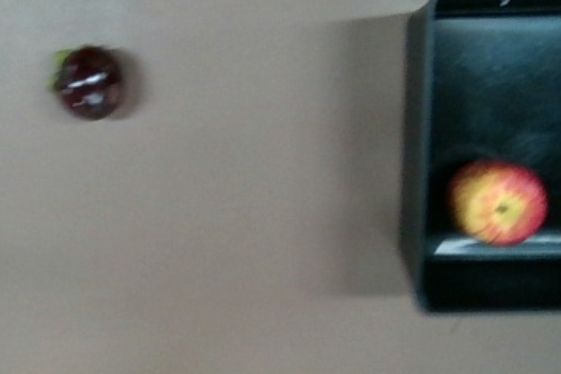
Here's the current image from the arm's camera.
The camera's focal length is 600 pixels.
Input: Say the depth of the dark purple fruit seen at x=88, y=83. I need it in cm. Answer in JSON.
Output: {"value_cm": 48.4}
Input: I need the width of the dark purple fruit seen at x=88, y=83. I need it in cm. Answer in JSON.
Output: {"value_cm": 5.5}
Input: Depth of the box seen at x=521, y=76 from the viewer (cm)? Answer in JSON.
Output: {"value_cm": 51.0}
